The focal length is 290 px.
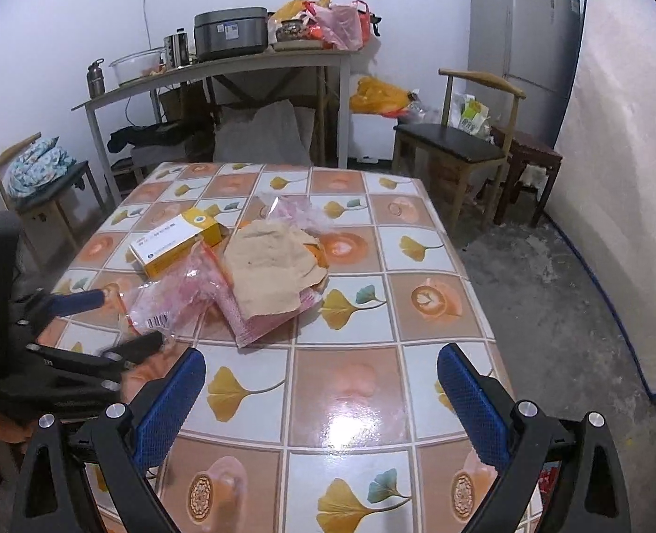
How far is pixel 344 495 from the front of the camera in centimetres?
15.8

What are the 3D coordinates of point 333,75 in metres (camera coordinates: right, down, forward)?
(0.045, -1.285, 1.626)

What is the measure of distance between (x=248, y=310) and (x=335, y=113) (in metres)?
1.674

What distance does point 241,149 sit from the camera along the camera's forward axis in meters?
1.269

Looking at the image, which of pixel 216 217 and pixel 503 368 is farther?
pixel 216 217

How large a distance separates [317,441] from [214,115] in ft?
5.529

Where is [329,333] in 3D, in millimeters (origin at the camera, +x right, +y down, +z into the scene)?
(1, 64, 270)

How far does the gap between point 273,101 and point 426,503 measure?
186.3cm

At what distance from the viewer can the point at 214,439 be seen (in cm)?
18.6

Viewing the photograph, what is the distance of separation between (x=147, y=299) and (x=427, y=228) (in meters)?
0.385

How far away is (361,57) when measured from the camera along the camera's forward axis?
1.690m

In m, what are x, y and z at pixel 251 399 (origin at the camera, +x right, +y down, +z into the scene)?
(-0.063, 0.111, 0.216)

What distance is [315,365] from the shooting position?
0.798ft

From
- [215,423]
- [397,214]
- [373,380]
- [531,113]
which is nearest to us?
[215,423]

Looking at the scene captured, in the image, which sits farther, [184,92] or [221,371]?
[184,92]

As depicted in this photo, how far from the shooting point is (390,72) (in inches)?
68.01

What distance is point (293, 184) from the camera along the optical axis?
49.9cm

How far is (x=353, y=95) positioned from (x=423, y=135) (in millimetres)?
887

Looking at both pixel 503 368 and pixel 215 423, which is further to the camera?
pixel 503 368

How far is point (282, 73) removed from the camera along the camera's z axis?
1.492 meters

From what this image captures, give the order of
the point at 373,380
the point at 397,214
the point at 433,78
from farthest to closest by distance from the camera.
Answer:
1. the point at 433,78
2. the point at 397,214
3. the point at 373,380

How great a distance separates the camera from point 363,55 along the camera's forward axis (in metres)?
1.680

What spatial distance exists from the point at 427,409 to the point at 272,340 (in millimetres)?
153
